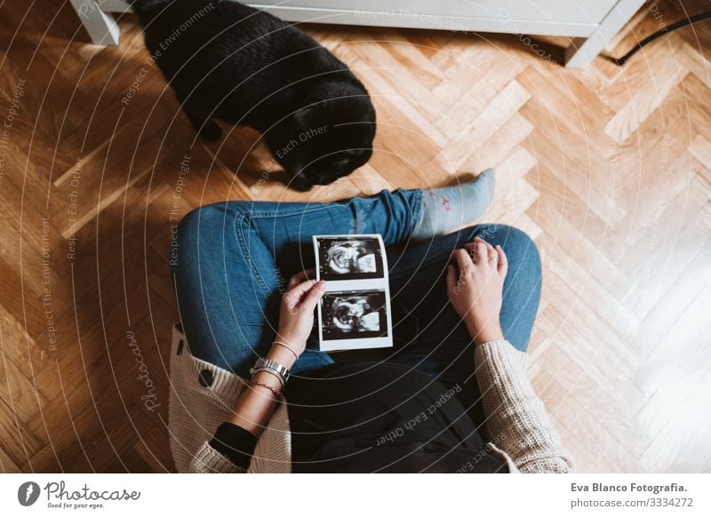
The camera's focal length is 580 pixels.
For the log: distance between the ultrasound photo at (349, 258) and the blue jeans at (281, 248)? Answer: ~11.1cm
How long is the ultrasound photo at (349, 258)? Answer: ~9.9cm
